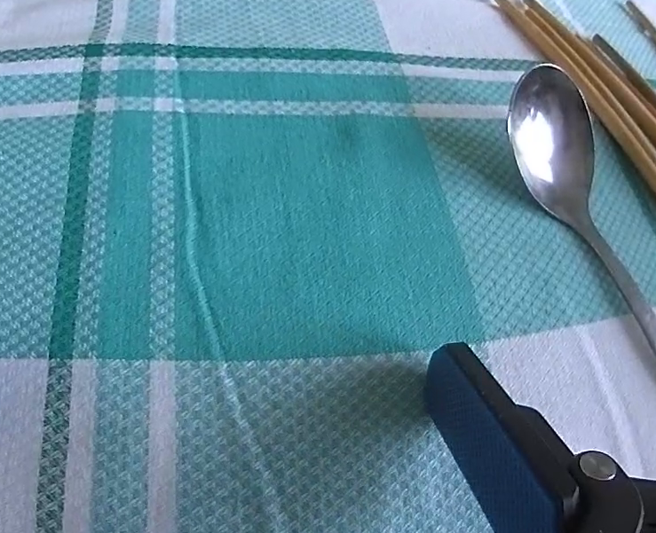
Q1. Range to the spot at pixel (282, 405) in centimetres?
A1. The depth is 11.0 cm.

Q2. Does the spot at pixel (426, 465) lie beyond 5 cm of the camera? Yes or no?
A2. Yes.

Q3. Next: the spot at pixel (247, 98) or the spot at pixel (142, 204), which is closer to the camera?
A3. Closer: the spot at pixel (142, 204)

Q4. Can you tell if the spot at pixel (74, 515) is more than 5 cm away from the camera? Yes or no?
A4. Yes.

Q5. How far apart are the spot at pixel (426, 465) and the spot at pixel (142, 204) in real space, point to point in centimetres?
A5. Roughly 8.8 cm in a straight line.

